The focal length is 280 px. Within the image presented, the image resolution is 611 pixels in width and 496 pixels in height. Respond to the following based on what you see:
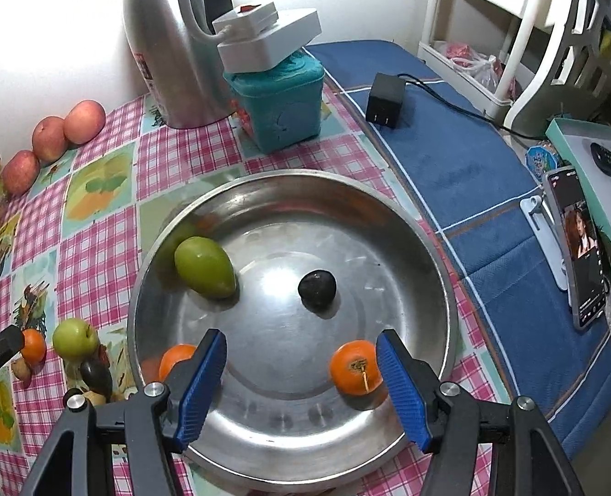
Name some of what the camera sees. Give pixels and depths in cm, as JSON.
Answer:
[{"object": "pan", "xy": [433, 267], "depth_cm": 18.5}]

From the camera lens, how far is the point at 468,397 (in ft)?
0.210

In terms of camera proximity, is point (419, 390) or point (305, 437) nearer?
point (419, 390)

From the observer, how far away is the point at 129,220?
25.1 cm

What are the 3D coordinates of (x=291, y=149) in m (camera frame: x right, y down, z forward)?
(-0.015, -0.103, 0.282)

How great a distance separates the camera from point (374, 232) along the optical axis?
0.219 meters

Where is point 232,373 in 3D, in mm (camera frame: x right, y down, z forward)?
(-54, 93, 188)

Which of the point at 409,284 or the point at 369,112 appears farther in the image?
the point at 369,112

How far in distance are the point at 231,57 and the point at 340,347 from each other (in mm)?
241

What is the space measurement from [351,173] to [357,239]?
0.247 feet

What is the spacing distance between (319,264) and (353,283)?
31mm

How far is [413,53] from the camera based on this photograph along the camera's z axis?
18.19 inches

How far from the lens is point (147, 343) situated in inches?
6.86

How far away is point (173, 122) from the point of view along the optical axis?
0.302 m

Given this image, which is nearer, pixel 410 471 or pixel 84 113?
pixel 410 471

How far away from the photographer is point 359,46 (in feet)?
1.321

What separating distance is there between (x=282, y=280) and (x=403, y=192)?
14.1 cm

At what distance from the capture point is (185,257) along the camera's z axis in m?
0.193
